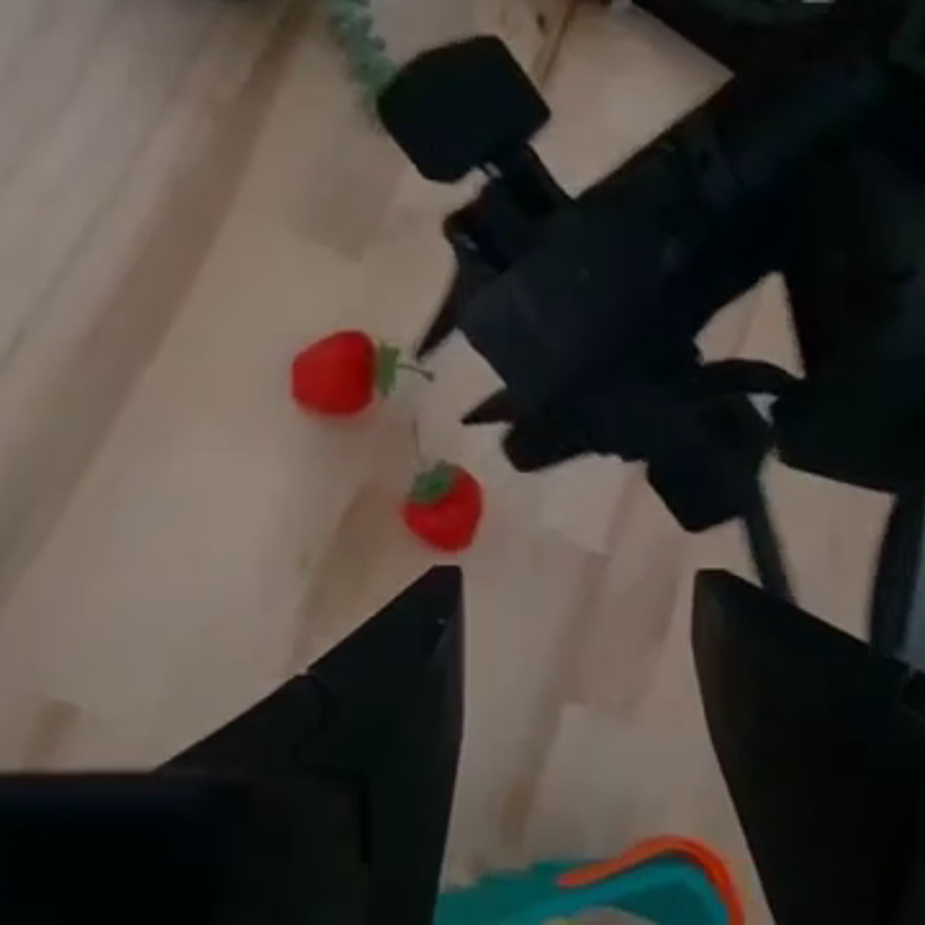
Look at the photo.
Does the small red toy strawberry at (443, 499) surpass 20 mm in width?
Yes
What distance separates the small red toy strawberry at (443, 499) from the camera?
386 mm
